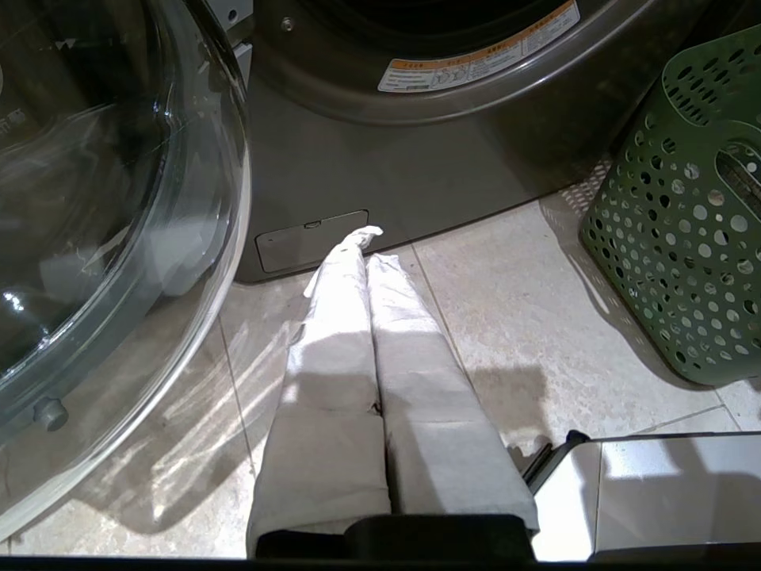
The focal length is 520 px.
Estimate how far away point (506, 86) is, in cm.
62.8
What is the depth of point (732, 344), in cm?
63.7
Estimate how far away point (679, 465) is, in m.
0.473
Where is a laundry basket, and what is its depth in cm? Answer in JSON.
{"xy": [701, 236], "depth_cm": 62.0}
